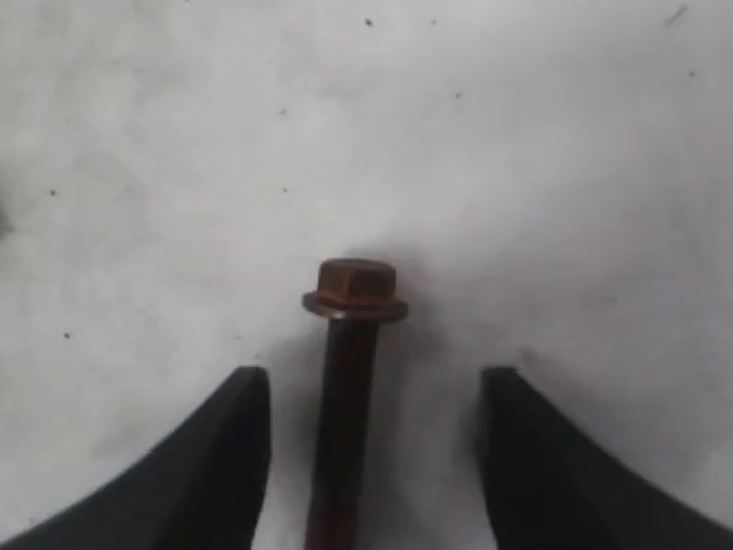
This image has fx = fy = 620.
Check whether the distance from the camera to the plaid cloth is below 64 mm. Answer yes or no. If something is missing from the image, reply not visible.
not visible

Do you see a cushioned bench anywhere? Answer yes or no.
No.

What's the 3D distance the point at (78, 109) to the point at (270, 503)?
~97 mm

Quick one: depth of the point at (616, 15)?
Its depth is about 120 mm.

